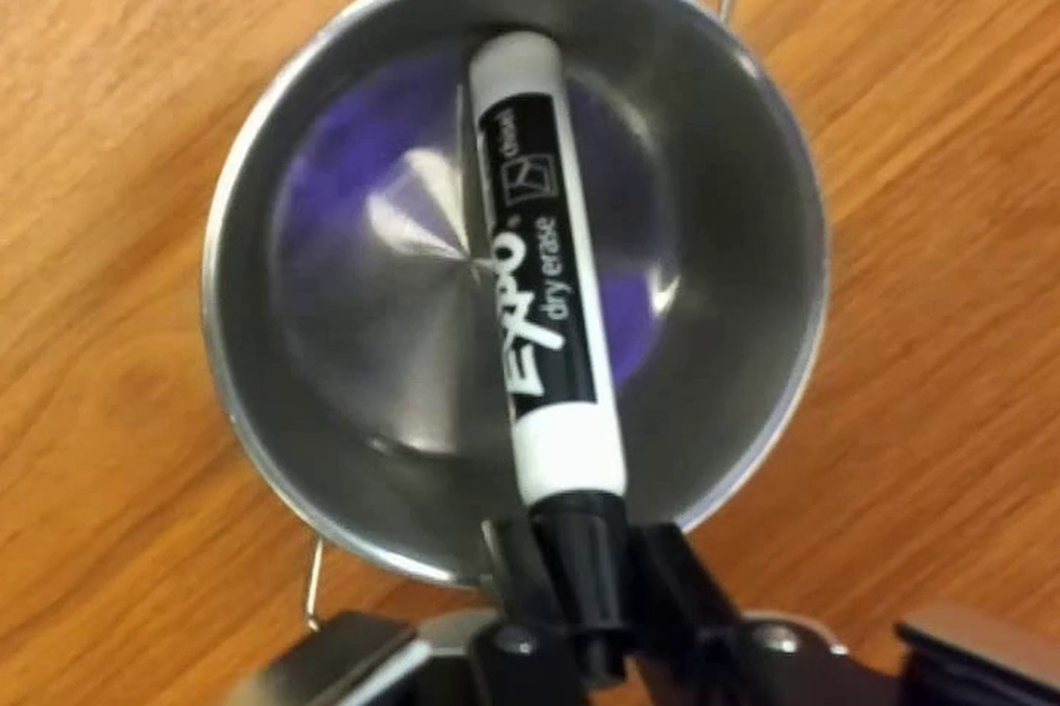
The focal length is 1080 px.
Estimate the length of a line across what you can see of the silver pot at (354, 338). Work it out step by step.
True span ≈ 9.4 cm
Edge pixels: (206, 336), (815, 180)
Span in the image = √((815 - 206)² + (336 - 180)²) = 629 px
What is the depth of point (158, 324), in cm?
22.6
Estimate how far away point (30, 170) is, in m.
0.218
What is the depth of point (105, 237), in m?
0.222
